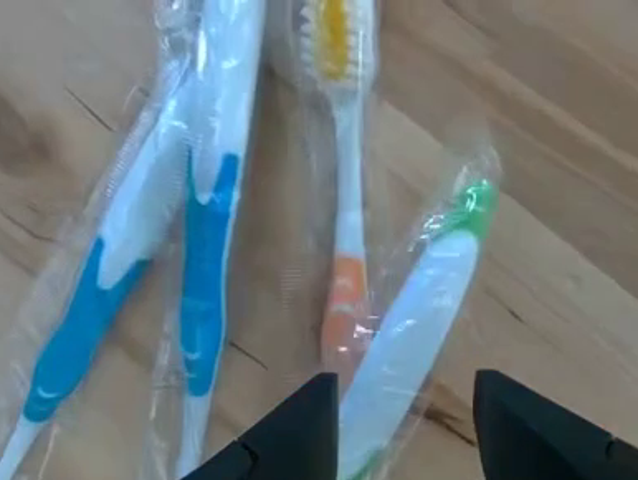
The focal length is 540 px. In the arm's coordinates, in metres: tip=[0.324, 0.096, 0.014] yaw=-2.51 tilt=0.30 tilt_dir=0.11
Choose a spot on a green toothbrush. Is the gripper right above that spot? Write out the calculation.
Green toothbrush: at (412, 331)
Going straight down, the gripper lands at: (429, 358)
Gap right in the picture ≈ -0.005 m
Gap up in the picture ≈ 0.007 m
Picture right, in the arm's axes = (cos(yaw), sin(yaw)) = (cos(-2.51), sin(-2.51)) = (-0.807, -0.590)
Picture up, in the arm's axes = (-sin(yaw), cos(yaw)) = (0.590, -0.807)
Move = gap right × picture right + gap up × picture up = -0.005 × (-0.807, -0.590) + 0.007 × (0.590, -0.807) = (0.008, -0.003) m
Goal = tip + move = (0.324, 0.096) + (0.008, -0.003) = (0.332, 0.093) m
Length of the move = √(0.008² + (-0.003)²) = 0.009 m
Lined up (within 0.02 m)? 0.009 < 0.02, so yes
